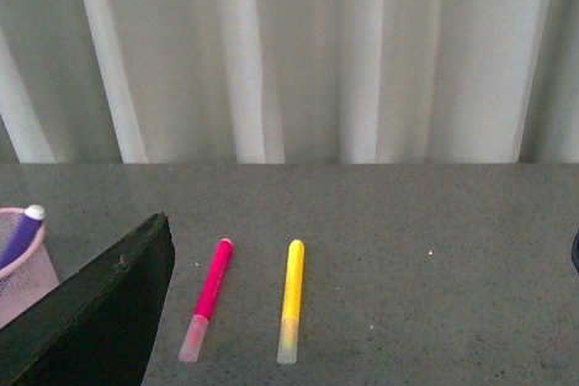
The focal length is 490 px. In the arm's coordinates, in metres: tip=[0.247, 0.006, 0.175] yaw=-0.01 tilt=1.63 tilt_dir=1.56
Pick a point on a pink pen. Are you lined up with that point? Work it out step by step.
Pink pen: pixel (208, 297)
Spot straight below the gripper: below the picture
Gap right in the picture ≈ -0.123 m
Gap up in the picture ≈ 0.243 m
Picture right, in the arm's axes = (cos(yaw), sin(yaw)) = (cos(-0.01), sin(-0.01)) = (1.000, -0.010)
Picture up, in the arm's axes = (-sin(yaw), cos(yaw)) = (0.010, 1.000)
Move = gap right * picture right + gap up * picture up = -0.123 * (1.000, -0.010) + 0.243 * (0.010, 1.000) = (-0.121, 0.244) m
Target = tip + move = (0.247, 0.006) + (-0.121, 0.244) = (0.126, 0.250) m
Distance to move = sqrt((-0.121)^2 + 0.244^2) = 0.272 m
Lined up (within 0.02 m)? 0.272 >= 0.02, so no
